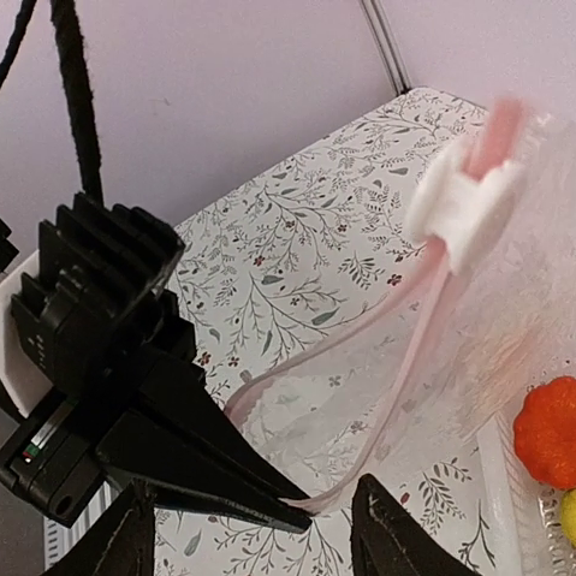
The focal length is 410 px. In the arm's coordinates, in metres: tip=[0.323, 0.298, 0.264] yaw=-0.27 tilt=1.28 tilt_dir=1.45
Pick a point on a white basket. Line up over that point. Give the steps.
White basket: pixel (534, 547)
Going straight down, the gripper lands at: (400, 566)
Offset right in the image: about 0.105 m
Offset up in the image: about -0.017 m, after correcting for the viewing angle (in raw pixels, the point is above the landing spot)
Image right, in the arm's axes = (cos(yaw), sin(yaw)) = (cos(-0.27), sin(-0.27)) = (0.964, -0.267)
Image up, in the arm's axes = (-sin(yaw), cos(yaw)) = (0.267, 0.964)
Move = offset right * image right + offset up * image up = 0.105 * (0.964, -0.267) + (-0.017) * (0.267, 0.964) = (0.097, -0.044) m
Target = tip + move = (0.323, 0.298) + (0.097, -0.044) = (0.420, 0.254) m
Distance to move = sqrt(0.097^2 + (-0.044)^2) = 0.107 m
Lined up before moving (within 0.02 m)? 0.107 >= 0.02, so no
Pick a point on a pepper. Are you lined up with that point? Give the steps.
Pepper: pixel (565, 429)
Going straight down, the gripper lands at: (400, 566)
Offset right in the image: about 0.138 m
Offset up in the image: about 0.046 m
Image right, in the arm's axes = (cos(yaw), sin(yaw)) = (cos(-0.27), sin(-0.27)) = (0.964, -0.267)
Image up, in the arm's axes = (-sin(yaw), cos(yaw)) = (0.267, 0.964)
Move = offset right * image right + offset up * image up = 0.138 * (0.964, -0.267) + 0.046 * (0.267, 0.964) = (0.145, 0.007) m
Target = tip + move = (0.323, 0.298) + (0.145, 0.007) = (0.468, 0.305) m
Distance to move = sqrt(0.145^2 + 0.007^2) = 0.145 m
Lined up (within 0.02 m)? 0.145 >= 0.02, so no
